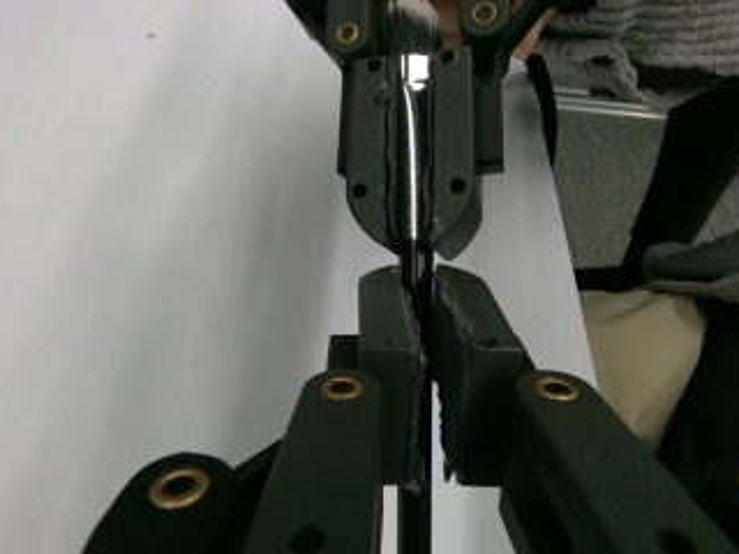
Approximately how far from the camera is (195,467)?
0.185 feet

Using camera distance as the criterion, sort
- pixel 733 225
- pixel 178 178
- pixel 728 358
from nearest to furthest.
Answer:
pixel 178 178, pixel 728 358, pixel 733 225

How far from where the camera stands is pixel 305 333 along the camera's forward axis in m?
0.21

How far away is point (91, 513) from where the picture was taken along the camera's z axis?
174 mm

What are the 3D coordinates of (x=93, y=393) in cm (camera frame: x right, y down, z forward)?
(-10.8, 4.6, 19.7)

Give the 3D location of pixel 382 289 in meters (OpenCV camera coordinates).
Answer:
(0.002, 0.002, 0.091)

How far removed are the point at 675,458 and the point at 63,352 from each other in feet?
1.05

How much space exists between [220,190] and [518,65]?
0.677 ft

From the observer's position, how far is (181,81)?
0.984 feet

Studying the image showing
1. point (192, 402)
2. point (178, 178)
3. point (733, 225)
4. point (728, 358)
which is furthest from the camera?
point (733, 225)

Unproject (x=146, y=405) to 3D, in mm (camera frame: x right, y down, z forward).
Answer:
(-87, 50, 195)

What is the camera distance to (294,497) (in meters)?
0.05

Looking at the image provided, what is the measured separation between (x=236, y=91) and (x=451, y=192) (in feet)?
0.81

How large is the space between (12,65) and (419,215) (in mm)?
327

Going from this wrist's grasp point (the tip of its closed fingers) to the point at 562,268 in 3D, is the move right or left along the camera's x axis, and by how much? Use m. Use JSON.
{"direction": "right", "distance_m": 0.081}

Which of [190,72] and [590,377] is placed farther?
[190,72]

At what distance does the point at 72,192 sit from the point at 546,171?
0.25 metres

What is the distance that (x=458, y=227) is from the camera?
93 millimetres

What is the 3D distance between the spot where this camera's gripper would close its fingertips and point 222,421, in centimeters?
11.5

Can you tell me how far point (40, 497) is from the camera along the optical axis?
176 mm

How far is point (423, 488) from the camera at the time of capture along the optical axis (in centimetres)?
9.4

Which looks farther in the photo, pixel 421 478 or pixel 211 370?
pixel 211 370

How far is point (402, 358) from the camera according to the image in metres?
0.07

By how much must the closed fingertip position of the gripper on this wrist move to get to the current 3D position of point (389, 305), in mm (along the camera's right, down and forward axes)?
(-7, -3, -28)

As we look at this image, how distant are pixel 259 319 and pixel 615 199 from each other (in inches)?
42.42

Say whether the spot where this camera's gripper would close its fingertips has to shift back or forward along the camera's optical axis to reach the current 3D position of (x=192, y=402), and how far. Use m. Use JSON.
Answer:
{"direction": "forward", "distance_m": 0.083}

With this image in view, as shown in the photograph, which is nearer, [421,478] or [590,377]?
[421,478]
